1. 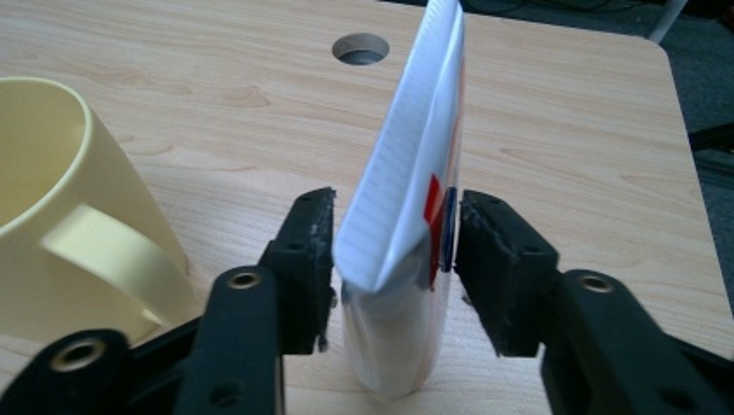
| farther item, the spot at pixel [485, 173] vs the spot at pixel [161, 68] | spot at pixel [161, 68] |
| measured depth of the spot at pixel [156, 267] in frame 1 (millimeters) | 119 |
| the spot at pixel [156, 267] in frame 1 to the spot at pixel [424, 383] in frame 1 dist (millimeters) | 122 |
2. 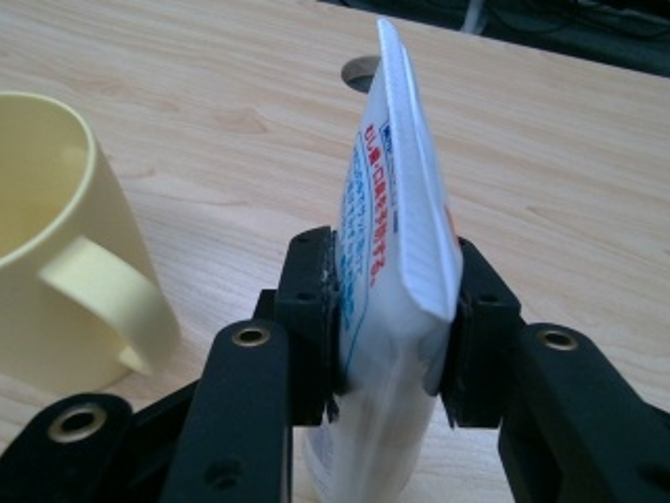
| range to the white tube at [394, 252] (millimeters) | 73 |
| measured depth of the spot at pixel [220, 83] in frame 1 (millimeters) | 301 |
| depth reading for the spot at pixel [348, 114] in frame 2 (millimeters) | 312 |
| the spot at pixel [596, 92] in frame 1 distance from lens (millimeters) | 284 |
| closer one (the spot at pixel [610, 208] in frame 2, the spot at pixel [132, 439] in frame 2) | spot at pixel [132, 439] in frame 2 |
